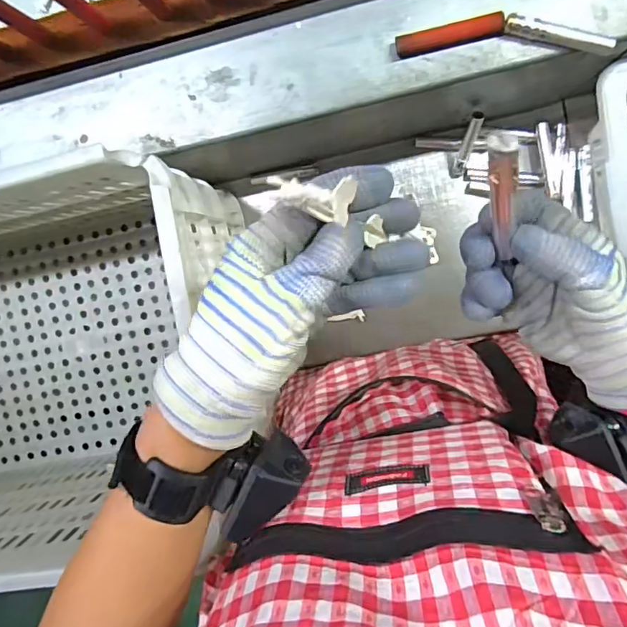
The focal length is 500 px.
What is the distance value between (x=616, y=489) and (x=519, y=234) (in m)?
0.165

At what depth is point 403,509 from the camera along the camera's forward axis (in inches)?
11.82

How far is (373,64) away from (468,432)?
1.070 ft

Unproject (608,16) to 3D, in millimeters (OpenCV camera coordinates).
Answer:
(254, -257, 415)

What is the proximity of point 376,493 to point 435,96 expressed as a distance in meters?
0.459

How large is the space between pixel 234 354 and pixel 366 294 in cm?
7.8

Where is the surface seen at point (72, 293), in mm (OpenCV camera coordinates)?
(-336, -29, 686)

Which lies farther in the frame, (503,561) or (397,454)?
(397,454)

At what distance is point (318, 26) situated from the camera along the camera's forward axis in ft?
1.440

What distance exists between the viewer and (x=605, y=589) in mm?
230

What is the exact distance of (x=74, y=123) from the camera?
0.476 metres

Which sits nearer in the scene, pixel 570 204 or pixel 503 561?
pixel 503 561

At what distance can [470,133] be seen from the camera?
55.3 centimetres

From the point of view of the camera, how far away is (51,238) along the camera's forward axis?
0.667 meters

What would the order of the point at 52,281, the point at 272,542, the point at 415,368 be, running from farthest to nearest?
the point at 52,281 → the point at 415,368 → the point at 272,542

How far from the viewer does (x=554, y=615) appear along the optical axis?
0.224 meters

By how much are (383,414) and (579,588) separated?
0.658 ft

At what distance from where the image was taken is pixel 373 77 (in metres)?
0.442

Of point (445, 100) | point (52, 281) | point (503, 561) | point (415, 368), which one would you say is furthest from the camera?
point (52, 281)

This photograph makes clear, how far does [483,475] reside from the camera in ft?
1.000

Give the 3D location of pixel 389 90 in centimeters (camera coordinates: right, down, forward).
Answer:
(7.0, -20.5, 44.4)

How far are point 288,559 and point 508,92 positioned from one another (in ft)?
1.824

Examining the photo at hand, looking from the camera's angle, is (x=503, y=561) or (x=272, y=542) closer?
(x=503, y=561)
